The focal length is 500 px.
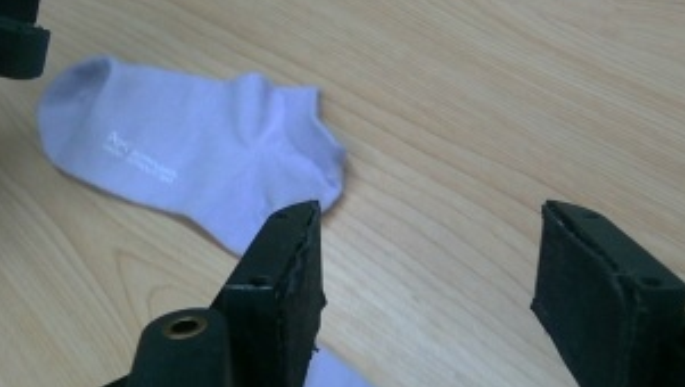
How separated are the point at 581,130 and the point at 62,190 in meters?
0.248

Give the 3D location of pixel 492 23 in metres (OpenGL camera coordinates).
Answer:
(0.082, 0.092, -0.264)

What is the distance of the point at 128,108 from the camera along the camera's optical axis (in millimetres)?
267

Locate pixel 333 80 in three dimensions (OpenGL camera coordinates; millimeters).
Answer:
(-4, 59, -263)

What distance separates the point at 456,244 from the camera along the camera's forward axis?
193 mm

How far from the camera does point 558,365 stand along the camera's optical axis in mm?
158

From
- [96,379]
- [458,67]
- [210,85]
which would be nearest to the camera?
[96,379]

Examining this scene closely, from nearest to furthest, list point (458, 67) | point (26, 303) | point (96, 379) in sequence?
point (96, 379), point (26, 303), point (458, 67)

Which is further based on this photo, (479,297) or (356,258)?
(356,258)

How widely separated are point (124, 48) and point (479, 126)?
224mm

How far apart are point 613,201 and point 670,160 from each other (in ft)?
0.108

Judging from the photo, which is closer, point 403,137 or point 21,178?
point 403,137

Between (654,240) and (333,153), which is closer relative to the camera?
(654,240)

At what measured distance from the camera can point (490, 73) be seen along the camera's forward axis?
24.3 centimetres

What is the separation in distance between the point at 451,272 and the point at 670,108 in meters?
0.127

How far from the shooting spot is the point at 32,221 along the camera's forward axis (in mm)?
248

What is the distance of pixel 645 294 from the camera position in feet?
0.212

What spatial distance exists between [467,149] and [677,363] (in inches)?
6.29

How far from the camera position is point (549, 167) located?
204mm

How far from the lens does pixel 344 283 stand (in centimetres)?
19.3

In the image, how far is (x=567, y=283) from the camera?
86 millimetres

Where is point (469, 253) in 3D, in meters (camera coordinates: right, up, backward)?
(0.050, -0.024, -0.189)

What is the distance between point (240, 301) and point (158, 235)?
16.9 cm
